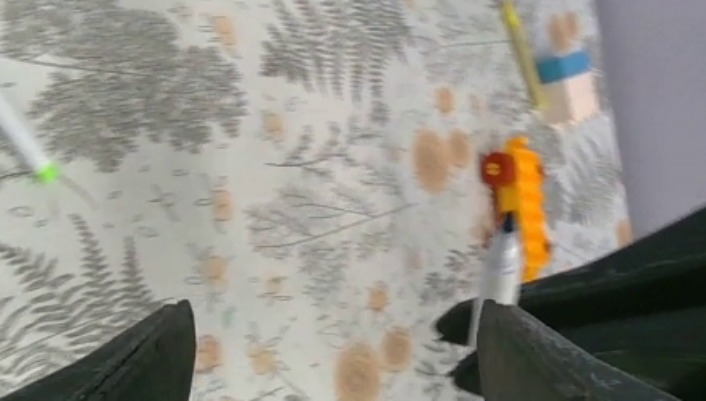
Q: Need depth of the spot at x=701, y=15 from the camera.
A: Its depth is about 74.7 centimeters.
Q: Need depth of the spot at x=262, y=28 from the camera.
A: Its depth is about 40.6 centimeters.
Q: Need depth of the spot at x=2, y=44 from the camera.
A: Its depth is about 29.3 centimeters.
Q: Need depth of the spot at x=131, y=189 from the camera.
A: Its depth is about 32.9 centimeters.
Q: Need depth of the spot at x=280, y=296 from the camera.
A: Its depth is about 38.9 centimeters.
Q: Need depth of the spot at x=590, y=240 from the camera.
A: Its depth is about 71.0 centimeters.
